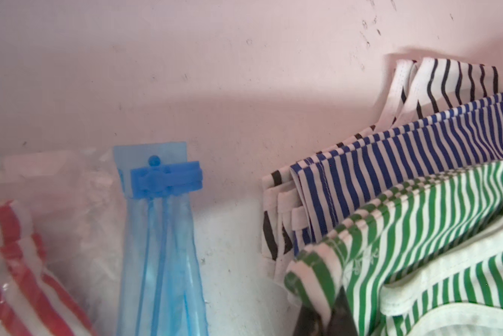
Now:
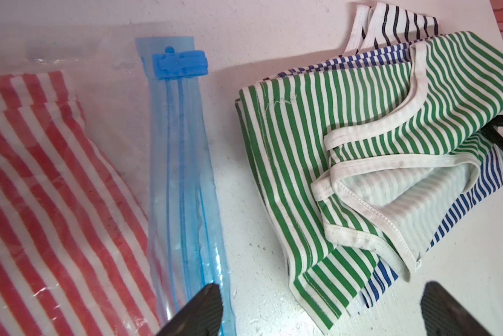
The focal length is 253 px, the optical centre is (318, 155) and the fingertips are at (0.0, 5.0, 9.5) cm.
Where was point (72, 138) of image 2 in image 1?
[17, 295]
